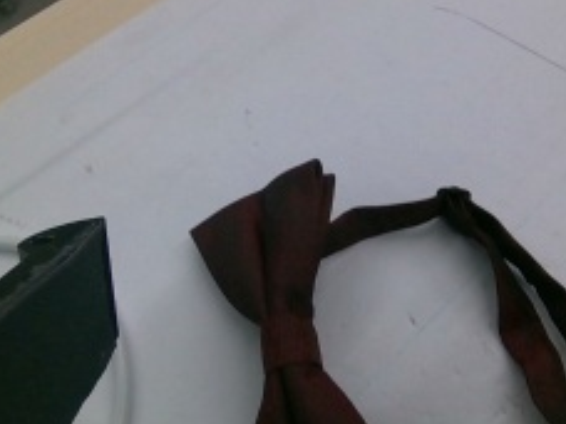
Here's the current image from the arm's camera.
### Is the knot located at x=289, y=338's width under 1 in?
yes

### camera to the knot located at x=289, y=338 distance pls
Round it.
6 in

